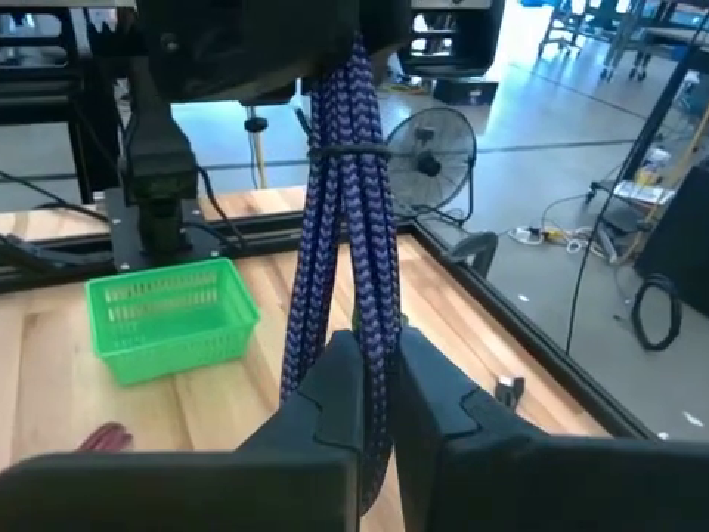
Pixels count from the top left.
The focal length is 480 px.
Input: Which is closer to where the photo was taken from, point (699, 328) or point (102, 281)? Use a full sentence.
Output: Checking point (699, 328) against point (102, 281), the one with less depth is point (102, 281).
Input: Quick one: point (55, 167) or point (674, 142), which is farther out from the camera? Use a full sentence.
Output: Of point (674, 142) and point (55, 167), the one sitting further away is point (674, 142).
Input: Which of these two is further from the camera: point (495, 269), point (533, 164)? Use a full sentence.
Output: Between point (495, 269) and point (533, 164), the greater distance from the camera belongs to point (533, 164).
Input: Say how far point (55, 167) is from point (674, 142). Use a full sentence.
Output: The distance separating point (55, 167) and point (674, 142) is roughly 11.8ft.
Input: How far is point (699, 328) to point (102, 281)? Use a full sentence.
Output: The vector from point (699, 328) to point (102, 281) has a length of 8.0ft.
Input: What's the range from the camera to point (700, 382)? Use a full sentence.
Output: The camera sees point (700, 382) at a depth of 6.2ft.
